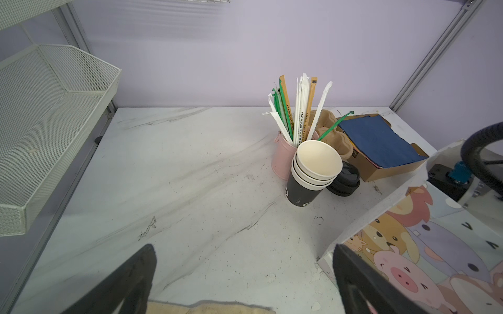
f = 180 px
Along the tool axis, the cup located at (318, 159) sits beyond the tool tip by 25.6 cm.
With respect to the fingers, the cup located at (318, 159) is located on the right.
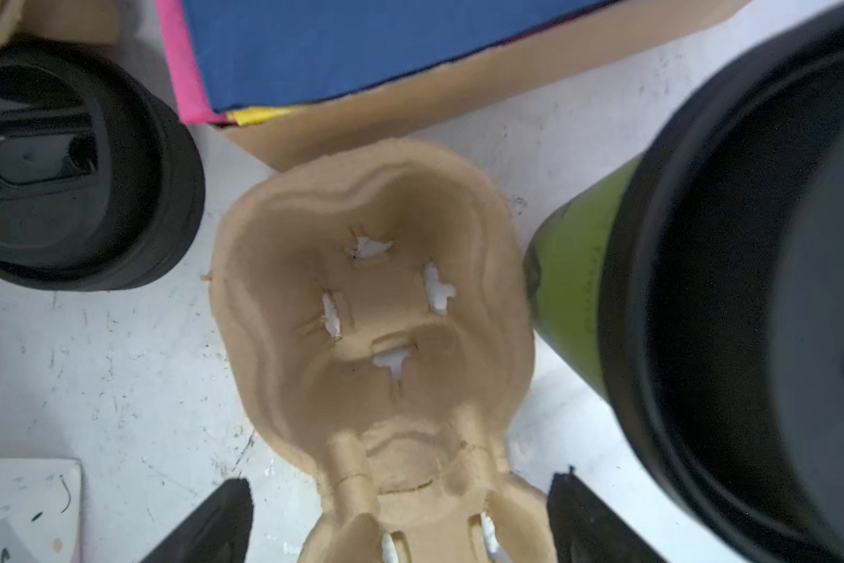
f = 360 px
Along the tool axis, the cardboard box located at (642, 22) sits beyond the tool tip by 8.9 cm.
With respect to the fingers, the cardboard box located at (642, 22) is located on the right.
